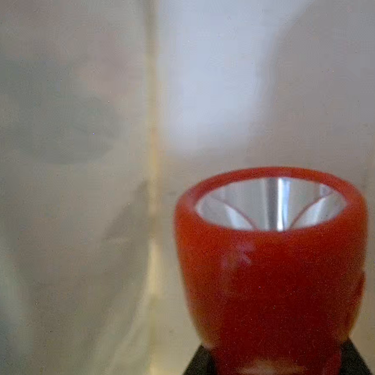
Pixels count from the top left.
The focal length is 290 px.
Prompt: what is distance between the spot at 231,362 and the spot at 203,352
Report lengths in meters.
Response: 0.016 meters

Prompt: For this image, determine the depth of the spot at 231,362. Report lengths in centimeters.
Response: 7.2 centimeters

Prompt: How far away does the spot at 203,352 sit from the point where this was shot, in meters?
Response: 0.087 meters

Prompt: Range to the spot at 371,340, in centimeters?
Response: 11.7 centimeters

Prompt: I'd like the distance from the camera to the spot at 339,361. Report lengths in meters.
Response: 0.071 meters

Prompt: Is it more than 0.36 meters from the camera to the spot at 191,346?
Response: no

